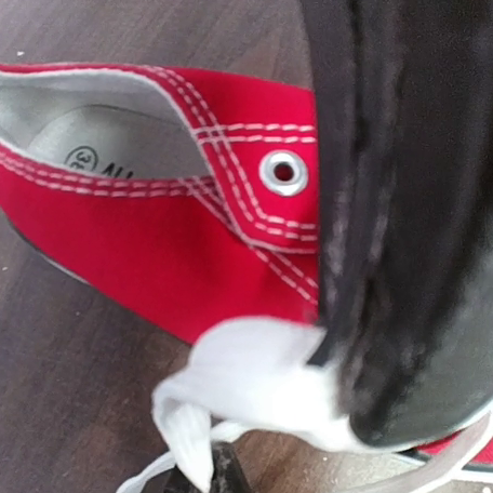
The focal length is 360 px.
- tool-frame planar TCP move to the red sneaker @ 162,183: left by 0 in, up by 3 in
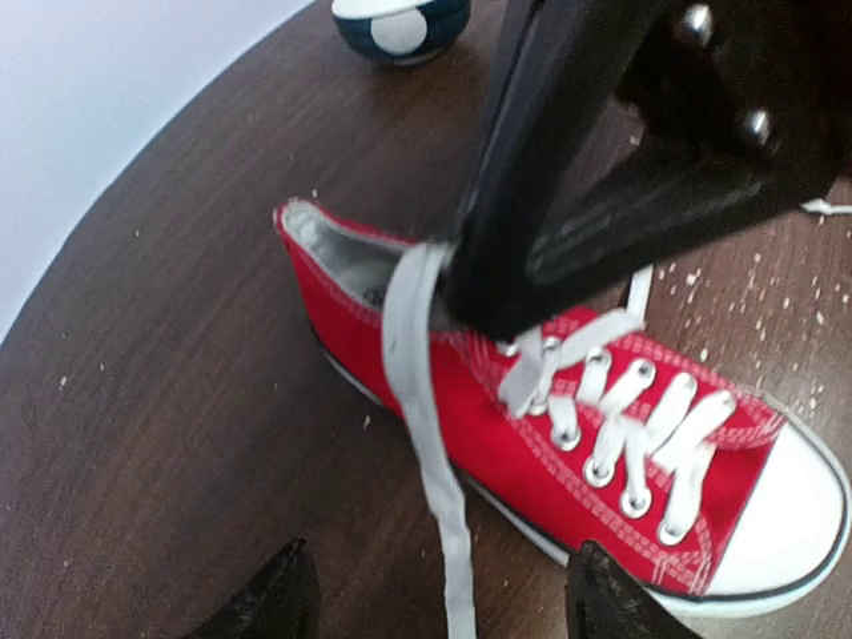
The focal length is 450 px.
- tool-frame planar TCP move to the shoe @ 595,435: right by 2 in, up by 0 in
